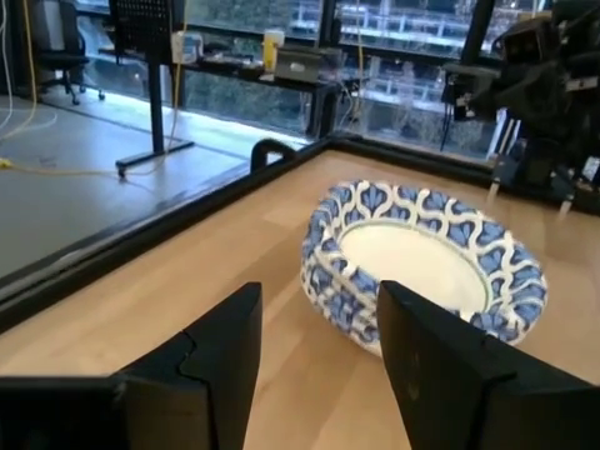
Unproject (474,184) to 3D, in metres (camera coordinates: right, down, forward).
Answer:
(0.303, -0.071, 0.716)

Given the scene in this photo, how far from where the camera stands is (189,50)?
2.30m

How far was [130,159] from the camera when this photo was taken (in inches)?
113.83

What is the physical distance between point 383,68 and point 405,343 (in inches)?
134.85

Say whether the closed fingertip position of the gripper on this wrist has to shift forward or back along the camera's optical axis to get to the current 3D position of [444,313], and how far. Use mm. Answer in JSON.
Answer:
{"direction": "back", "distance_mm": 25}

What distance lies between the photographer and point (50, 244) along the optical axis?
1.89 meters

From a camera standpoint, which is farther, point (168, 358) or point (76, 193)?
point (76, 193)

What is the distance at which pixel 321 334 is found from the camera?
33.5 centimetres

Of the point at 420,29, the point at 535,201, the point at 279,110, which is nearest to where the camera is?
the point at 535,201

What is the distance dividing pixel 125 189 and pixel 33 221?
1.915 feet

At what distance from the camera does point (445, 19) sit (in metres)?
2.98

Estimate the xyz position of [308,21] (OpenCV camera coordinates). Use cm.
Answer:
(6.2, -161.9, 323.2)

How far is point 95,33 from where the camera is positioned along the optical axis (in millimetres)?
3778

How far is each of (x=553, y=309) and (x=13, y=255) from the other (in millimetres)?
2071

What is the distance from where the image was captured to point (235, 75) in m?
2.16

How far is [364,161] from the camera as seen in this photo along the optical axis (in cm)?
76.8

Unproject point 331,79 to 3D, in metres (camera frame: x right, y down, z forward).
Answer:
(0.165, -0.765, 2.139)

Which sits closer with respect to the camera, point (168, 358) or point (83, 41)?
point (168, 358)

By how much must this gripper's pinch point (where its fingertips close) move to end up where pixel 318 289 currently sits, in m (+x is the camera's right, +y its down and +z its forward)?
(0.007, 0.027, 0.186)

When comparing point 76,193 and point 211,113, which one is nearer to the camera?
point 76,193

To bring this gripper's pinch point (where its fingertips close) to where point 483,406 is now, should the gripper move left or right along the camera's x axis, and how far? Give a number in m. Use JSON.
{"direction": "right", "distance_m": 0.021}

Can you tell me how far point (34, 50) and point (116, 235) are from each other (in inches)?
164.68

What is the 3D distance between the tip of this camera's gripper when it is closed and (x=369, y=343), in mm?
183

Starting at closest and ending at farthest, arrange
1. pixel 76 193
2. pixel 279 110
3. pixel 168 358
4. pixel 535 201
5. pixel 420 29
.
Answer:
pixel 168 358, pixel 535 201, pixel 76 193, pixel 420 29, pixel 279 110

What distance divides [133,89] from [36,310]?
410.2 centimetres

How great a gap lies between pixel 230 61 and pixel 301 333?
7.111ft

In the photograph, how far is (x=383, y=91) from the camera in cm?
327.5
